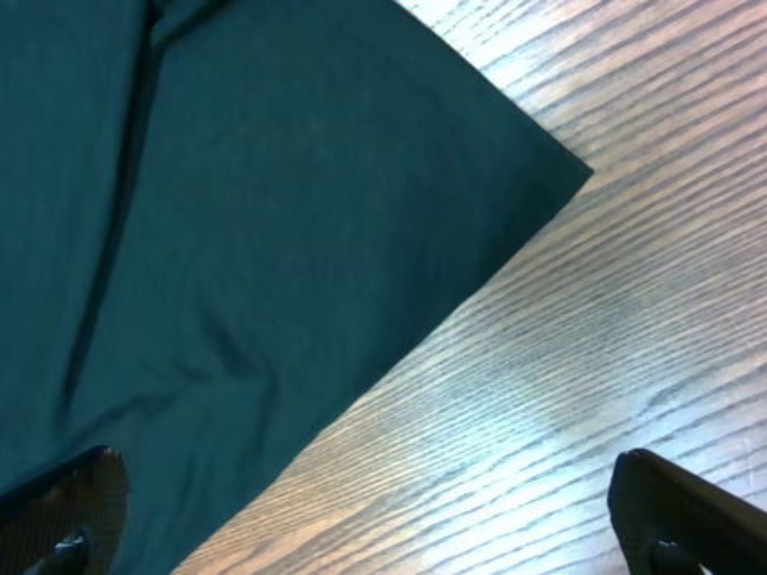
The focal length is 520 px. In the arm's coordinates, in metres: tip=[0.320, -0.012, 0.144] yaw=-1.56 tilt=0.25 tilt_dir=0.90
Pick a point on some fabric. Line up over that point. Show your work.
Fabric: at (200, 190)
Where the gripper would land: (435, 274)
Gap right in the image ≈ -0.117 m
Gap up in the image ≈ 0.035 m
Image right, in the arm's axes = (cos(yaw), sin(yaw)) = (cos(-1.56), sin(-1.56)) = (0.011, -1.000)
Image up, in the arm's axes = (-sin(yaw), cos(yaw)) = (1.000, 0.011)
Move = gap right * image right + gap up * image up = -0.117 * (0.011, -1.000) + 0.035 * (1.000, 0.011) = (0.034, 0.117) m
Target = tip + move = (0.320, -0.012) + (0.034, 0.117) = (0.354, 0.105) m
Distance to move = sqrt(0.034^2 + 0.117^2) = 0.122 m
Lined up to begin with (within 0.02 m)? 0.122 >= 0.02, so no
